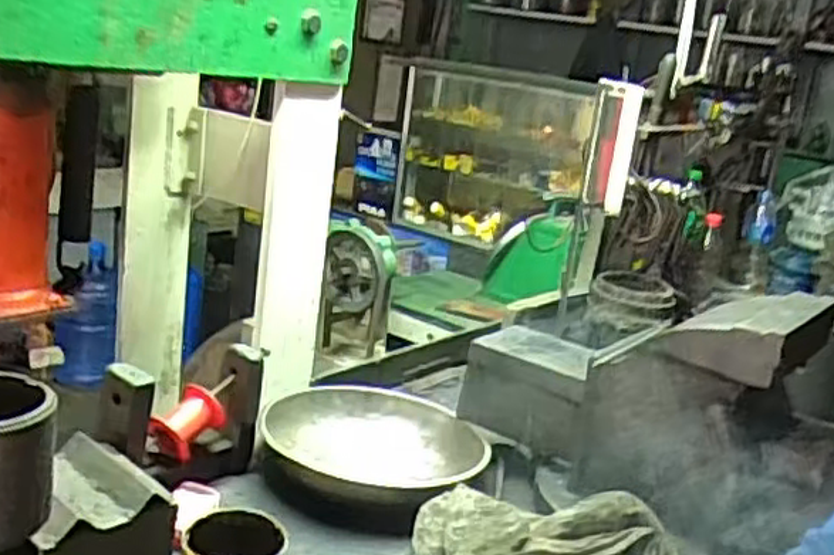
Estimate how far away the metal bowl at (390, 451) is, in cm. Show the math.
Edge pixels: (258, 420), (490, 463)
Real size ≈ 25.8 cm
Size in the image = sqrt((490 - 258)^2 + (463 - 420)^2) = 236 px
Focal length ≈ 900 px
Distance from the camera = focal length * real size / size in the image = 900 * 25.8 / 236 = 98.4 cm
